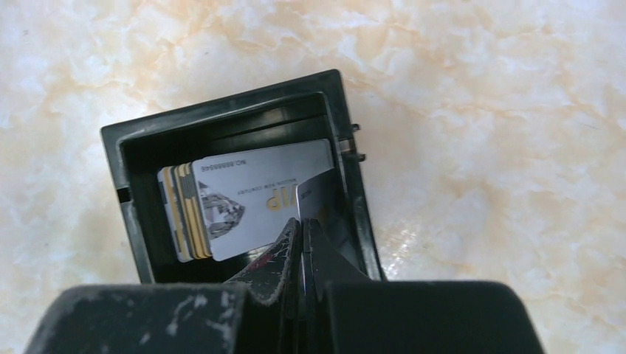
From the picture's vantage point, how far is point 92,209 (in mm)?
243

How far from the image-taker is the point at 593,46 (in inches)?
8.08

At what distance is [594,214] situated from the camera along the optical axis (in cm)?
21.6

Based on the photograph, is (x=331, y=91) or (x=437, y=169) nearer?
(x=331, y=91)

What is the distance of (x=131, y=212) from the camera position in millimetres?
157

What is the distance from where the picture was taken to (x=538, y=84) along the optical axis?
0.689ft

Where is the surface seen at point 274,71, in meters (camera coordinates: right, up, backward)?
(-0.027, 0.075, -0.222)

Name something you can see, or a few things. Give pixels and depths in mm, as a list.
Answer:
- grey-silver card (319, 196): 157 mm
- tray (221, 110): 149 mm

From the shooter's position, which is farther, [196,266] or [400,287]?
[196,266]

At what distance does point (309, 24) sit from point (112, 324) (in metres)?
0.222

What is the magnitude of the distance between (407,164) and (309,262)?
0.492ft

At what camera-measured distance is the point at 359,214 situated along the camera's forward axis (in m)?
0.149

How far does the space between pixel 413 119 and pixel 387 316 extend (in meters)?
0.204

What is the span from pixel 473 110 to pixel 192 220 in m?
0.192

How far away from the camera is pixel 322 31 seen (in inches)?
8.53

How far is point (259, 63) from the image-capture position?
22.2cm

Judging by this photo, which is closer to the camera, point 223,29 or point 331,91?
point 331,91

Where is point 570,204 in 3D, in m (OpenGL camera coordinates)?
(0.176, -0.017, -0.216)
